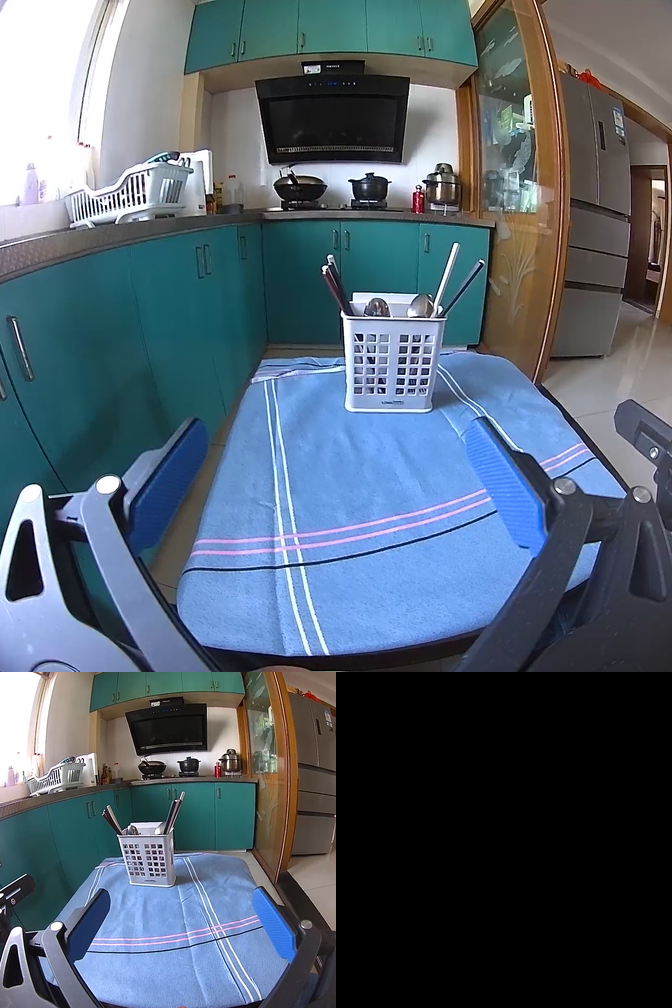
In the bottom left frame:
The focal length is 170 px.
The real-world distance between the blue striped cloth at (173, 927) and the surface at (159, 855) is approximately 0.19 meters.
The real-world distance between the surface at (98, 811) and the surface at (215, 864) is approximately 0.91 meters.
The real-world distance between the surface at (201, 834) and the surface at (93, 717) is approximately 1.93 meters.
